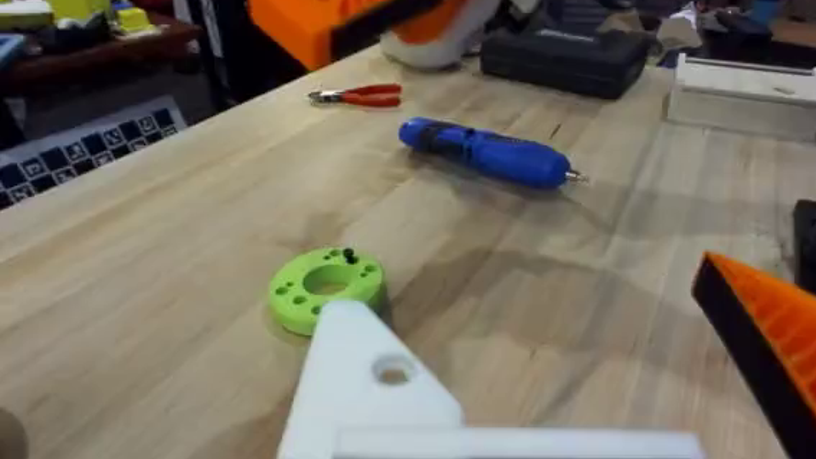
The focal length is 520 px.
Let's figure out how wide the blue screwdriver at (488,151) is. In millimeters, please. 47 millimeters
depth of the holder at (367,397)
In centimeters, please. 12.7 centimeters
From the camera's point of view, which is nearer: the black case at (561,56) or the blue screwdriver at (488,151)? the blue screwdriver
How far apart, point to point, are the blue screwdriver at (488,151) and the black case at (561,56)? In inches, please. 11.6 inches
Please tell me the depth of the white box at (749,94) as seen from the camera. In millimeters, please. 662 millimeters
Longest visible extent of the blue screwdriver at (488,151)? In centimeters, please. 22.0 centimeters
